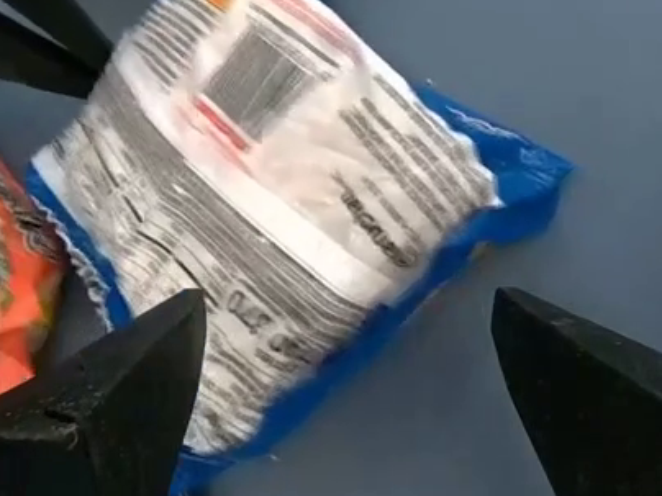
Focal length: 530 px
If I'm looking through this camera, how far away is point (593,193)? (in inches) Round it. 5
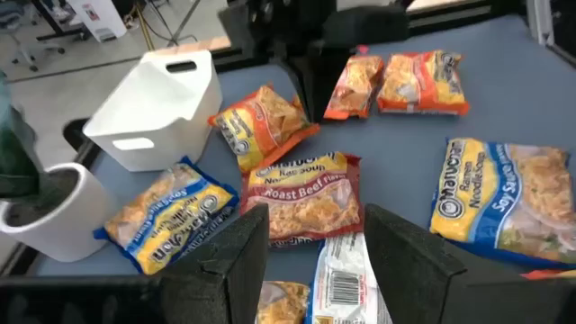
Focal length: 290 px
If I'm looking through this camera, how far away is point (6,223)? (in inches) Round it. 12
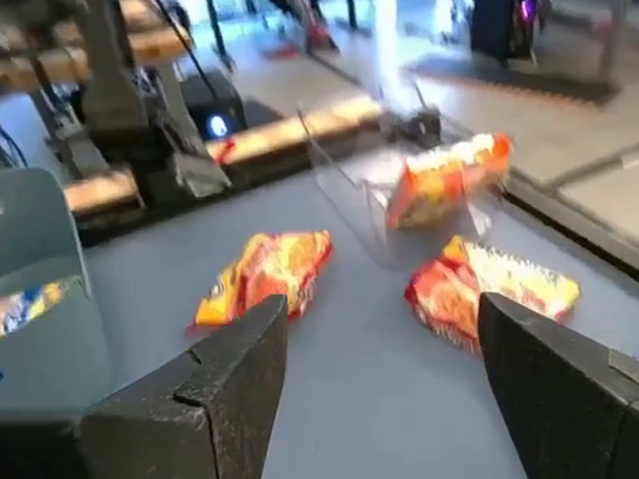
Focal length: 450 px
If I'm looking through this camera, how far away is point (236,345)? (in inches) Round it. 3
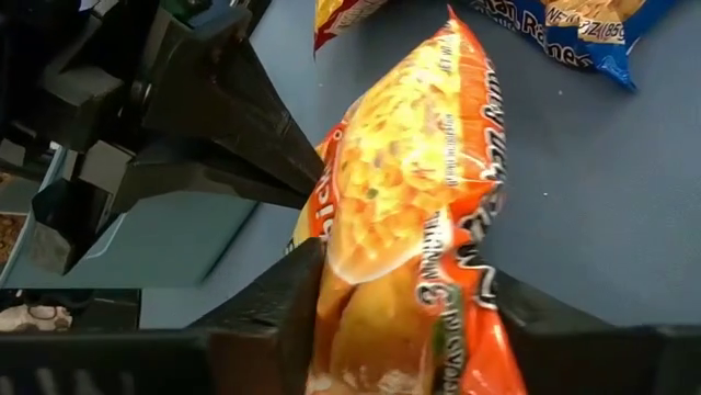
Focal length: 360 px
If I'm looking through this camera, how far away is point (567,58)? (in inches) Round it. 5
